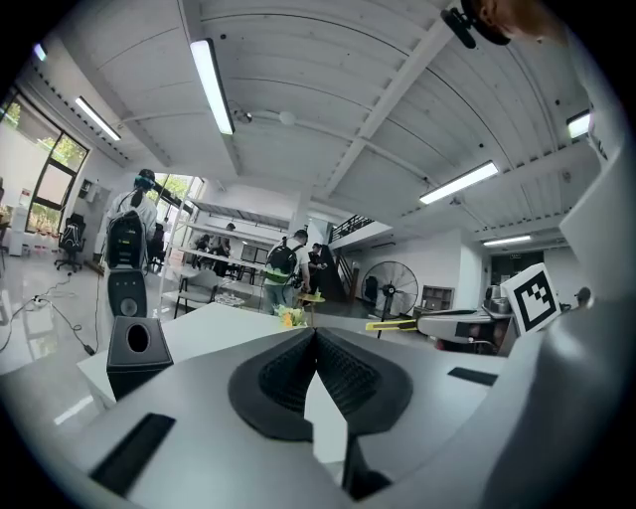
How far does the camera sit from the spot at pixel (343, 156)? 6.8 feet
What's the distance from my viewpoint to the spot at pixel (377, 224)? 14.1 feet
what depth is the spot at pixel (293, 162) at 8.0 feet
is the camera less than 0.8 feet away from the spot at pixel (209, 345) no
Which is closest to the camera between the spot at pixel (326, 146) and the spot at pixel (402, 221)? the spot at pixel (326, 146)
Estimate the camera's range to the spot at pixel (405, 169). 6.4 feet
